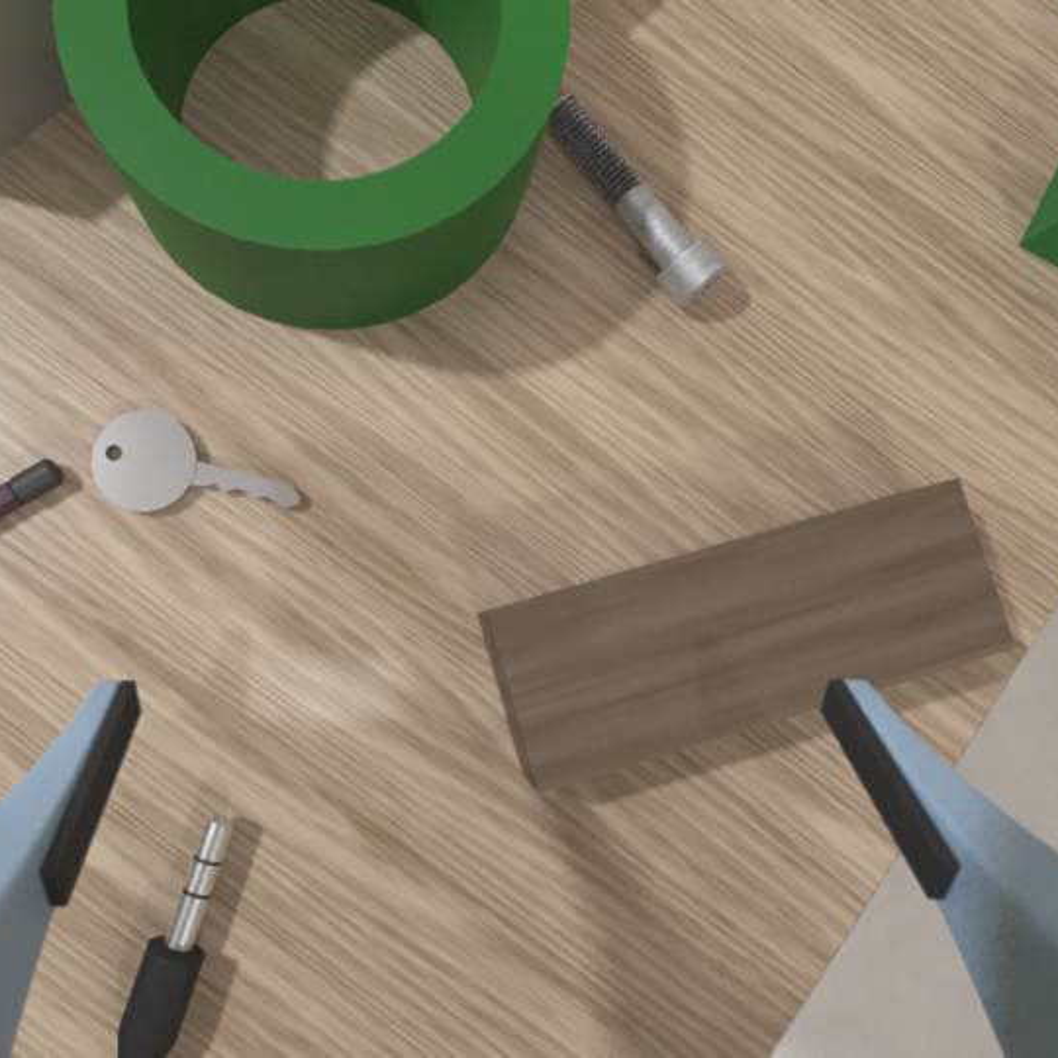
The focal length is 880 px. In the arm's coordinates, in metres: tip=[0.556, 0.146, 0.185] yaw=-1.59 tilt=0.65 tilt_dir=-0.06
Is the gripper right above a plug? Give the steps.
Plug: pixel (173, 957)
Spot straight below the gripper: (439, 663)
Offset right in the image ≈ -0.060 m
Offset up in the image ≈ -0.063 m
Image right, in the arm's axes = (cos(yaw), sin(yaw)) = (cos(-1.59), sin(-1.59)) = (-0.019, -1.000)
Image up, in the arm's axes = (-sin(yaw), cos(yaw)) = (1.000, -0.019)
Move = offset right × image right + offset up × image up = -0.060 × (-0.019, -1.000) + (-0.063) × (1.000, -0.019) = (-0.062, 0.061) m
Goal = tip + move = (0.556, 0.146) + (-0.062, 0.061) = (0.494, 0.207) m
Distance to move = √((-0.062)² + 0.061²) = 0.087 m
Lined up (within 0.02 m)? 0.087 ≥ 0.02, so no
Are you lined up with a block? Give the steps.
Block: pixel (741, 633)
Spot straight below the gripper: (439, 663)
Offset right in the image ≈ 0.066 m
Offset up in the image ≈ 0.008 m
Image right, in the arm's axes = (cos(yaw), sin(yaw)) = (cos(-1.59), sin(-1.59)) = (-0.019, -1.000)
Image up, in the arm's axes = (-sin(yaw), cos(yaw)) = (1.000, -0.019)
Move = offset right × image right + offset up × image up = 0.066 × (-0.019, -1.000) + 0.008 × (1.000, -0.019) = (0.007, -0.066) m
Goal = tip + move = (0.556, 0.146) + (0.007, -0.066) = (0.563, 0.080) m
Distance to move = √(0.007² + (-0.066)²) = 0.066 m
Lined up (within 0.02 m)? 0.066 ≥ 0.02, so no
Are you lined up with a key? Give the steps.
Key: pixel (165, 467)
Spot straight below the gripper: (439, 663)
Offset right in the image ≈ -0.067 m
Offset up in the image ≈ 0.047 m
Image right, in the arm's axes = (cos(yaw), sin(yaw)) = (cos(-1.59), sin(-1.59)) = (-0.019, -1.000)
Image up, in the arm's axes = (-sin(yaw), cos(yaw)) = (1.000, -0.019)
Move = offset right × image right + offset up × image up = -0.067 × (-0.019, -1.000) + 0.047 × (1.000, -0.019) = (0.048, 0.066) m
Goal = tip + move = (0.556, 0.146) + (0.048, 0.066) = (0.604, 0.212) m
Distance to move = √(0.048² + 0.066²) = 0.082 m
Lined up (within 0.02 m)? 0.082 ≥ 0.02, so no
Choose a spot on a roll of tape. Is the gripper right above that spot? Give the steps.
Roll of tape: pixel (318, 228)
Spot straight below the gripper: (439, 663)
Offset right in the image ≈ -0.028 m
Offset up in the image ≈ 0.087 m
Image right, in the arm's axes = (cos(yaw), sin(yaw)) = (cos(-1.59), sin(-1.59)) = (-0.019, -1.000)
Image up, in the arm's axes = (-sin(yaw), cos(yaw)) = (1.000, -0.019)
Move = offset right × image right + offset up × image up = -0.028 × (-0.019, -1.000) + 0.087 × (1.000, -0.019) = (0.088, 0.026) m
Goal = tip + move = (0.556, 0.146) + (0.088, 0.026) = (0.644, 0.172) m
Distance to move = √(0.088² + 0.026²) = 0.092 m
Lined up (within 0.02 m)? 0.092 ≥ 0.02, so no
